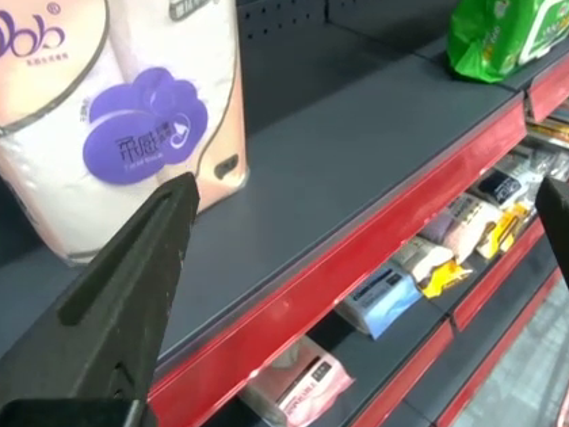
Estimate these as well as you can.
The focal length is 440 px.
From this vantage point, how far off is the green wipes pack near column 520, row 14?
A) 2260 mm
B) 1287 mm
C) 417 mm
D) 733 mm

C) 417 mm

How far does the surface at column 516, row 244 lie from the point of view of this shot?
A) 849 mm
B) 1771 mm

A) 849 mm

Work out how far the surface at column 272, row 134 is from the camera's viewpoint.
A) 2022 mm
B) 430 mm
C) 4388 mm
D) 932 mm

B) 430 mm

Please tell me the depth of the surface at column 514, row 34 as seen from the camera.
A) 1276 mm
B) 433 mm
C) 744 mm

B) 433 mm

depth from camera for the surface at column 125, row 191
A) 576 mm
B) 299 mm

B) 299 mm

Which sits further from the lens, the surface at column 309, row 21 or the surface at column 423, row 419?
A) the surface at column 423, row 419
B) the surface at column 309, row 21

A) the surface at column 423, row 419

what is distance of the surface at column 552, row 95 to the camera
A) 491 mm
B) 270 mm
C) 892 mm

A) 491 mm

